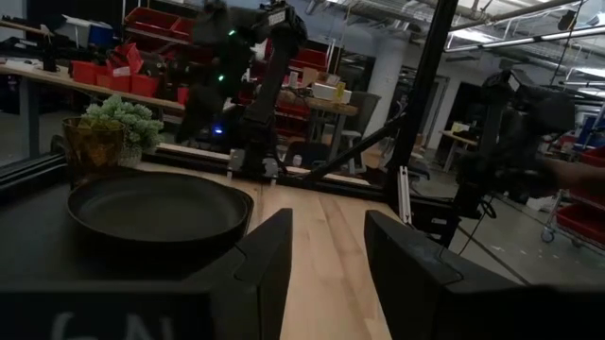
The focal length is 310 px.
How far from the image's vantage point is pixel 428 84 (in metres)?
0.747

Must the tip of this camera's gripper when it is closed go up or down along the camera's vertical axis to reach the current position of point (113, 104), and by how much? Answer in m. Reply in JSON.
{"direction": "up", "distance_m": 0.152}

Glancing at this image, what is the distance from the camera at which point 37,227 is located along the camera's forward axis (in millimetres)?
388

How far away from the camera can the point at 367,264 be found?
1.601 feet

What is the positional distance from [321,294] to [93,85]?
2.306 meters

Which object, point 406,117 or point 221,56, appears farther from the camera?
point 406,117

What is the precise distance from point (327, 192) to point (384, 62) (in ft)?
16.267

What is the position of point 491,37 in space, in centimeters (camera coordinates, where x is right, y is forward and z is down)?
(295.5, 481.0, -215.0)

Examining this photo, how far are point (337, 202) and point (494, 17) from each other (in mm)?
4952

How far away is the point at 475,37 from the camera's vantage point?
4880 mm

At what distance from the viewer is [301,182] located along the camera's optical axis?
2.559ft

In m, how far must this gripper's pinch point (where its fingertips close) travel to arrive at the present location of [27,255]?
0.399

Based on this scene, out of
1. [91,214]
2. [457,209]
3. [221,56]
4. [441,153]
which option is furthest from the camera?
[441,153]

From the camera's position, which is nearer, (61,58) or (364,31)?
(61,58)

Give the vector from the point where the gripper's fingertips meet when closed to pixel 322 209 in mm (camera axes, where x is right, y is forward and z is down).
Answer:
(29, 561, 61)

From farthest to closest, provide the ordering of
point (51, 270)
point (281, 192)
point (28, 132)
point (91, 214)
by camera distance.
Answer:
point (28, 132) → point (281, 192) → point (91, 214) → point (51, 270)

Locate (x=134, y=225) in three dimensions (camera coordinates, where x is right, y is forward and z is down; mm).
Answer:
(-245, 438, 76)

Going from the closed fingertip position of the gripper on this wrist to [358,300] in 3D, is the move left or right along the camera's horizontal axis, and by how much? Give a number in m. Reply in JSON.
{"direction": "right", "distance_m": 0.060}

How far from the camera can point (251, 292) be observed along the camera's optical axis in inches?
2.18

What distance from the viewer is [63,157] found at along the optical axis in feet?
1.883

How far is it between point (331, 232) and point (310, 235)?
0.164 feet

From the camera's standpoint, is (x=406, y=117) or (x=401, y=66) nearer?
(x=406, y=117)

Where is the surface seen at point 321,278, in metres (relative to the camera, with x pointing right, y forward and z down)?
(0.024, 0.426, 0.147)

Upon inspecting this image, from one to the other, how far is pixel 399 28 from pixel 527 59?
2089 mm

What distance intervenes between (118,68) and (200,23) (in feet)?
6.472

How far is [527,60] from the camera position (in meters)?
4.863

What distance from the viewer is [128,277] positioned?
341 mm
